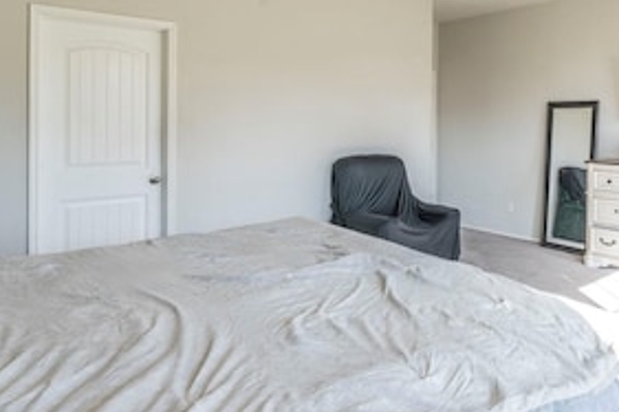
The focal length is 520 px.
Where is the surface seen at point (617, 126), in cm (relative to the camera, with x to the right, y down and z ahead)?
(293, -75, 431)

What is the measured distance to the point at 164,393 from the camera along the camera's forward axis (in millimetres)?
1233

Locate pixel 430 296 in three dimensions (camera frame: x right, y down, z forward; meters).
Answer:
(0.41, 0.28, 1.66)

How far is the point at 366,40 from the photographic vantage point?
15.2 ft

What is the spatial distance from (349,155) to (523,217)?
2.15 meters

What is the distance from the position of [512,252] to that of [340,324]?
12.5ft

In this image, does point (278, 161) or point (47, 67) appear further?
point (278, 161)

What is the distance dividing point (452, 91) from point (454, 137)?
578 millimetres

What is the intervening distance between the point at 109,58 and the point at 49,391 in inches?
113

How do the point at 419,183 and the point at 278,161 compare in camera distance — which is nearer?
the point at 278,161

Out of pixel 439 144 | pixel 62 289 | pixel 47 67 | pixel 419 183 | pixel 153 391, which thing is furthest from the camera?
pixel 439 144

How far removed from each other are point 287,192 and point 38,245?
1666 mm

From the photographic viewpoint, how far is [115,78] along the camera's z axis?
373cm

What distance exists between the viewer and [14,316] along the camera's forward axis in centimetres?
180

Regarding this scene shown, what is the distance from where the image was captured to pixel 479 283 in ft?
5.63

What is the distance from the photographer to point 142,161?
3.88 meters

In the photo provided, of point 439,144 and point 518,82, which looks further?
point 439,144

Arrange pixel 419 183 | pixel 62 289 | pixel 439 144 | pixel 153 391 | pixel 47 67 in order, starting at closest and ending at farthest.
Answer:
pixel 153 391, pixel 62 289, pixel 47 67, pixel 419 183, pixel 439 144

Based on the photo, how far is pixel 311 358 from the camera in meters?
1.34

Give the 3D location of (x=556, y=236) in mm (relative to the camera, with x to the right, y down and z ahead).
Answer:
(2555, 311, 4911)

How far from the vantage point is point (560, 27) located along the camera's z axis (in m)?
4.71

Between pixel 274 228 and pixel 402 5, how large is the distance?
3032mm

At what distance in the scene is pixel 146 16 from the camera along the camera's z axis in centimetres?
369
